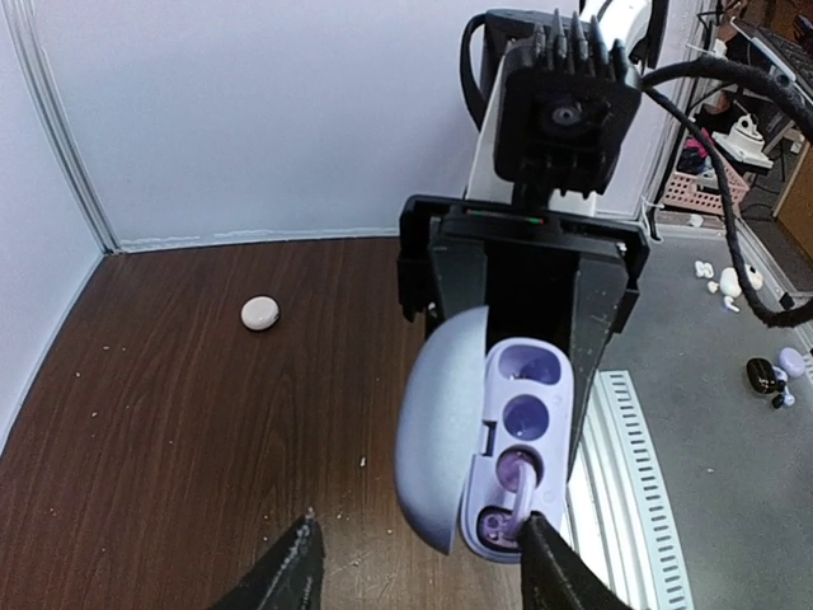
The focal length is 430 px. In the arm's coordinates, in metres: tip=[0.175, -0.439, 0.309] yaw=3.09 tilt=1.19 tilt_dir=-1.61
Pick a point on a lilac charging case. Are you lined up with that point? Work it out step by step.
Lilac charging case: pixel (461, 475)
Going straight down, the gripper lands at: (422, 540)
Error right in the picture ~ 0.008 m
Error up in the picture ~ 0.010 m
Picture right, in the arm's axes = (cos(yaw), sin(yaw)) = (cos(3.09), sin(3.09)) = (-0.999, 0.052)
Picture up, in the arm's axes = (-sin(yaw), cos(yaw)) = (-0.052, -0.999)
Move = error right * picture right + error up * picture up = 0.008 * (-0.999, 0.052) + 0.010 * (-0.052, -0.999) = (-0.009, -0.010) m
Target = tip + move = (0.175, -0.439) + (-0.009, -0.010) = (0.166, -0.449) m
Distance to move = sqrt((-0.009)**2 + (-0.010)**2) = 0.013 m
Lined up (within 0.02 m)? 0.013 < 0.02, so yes
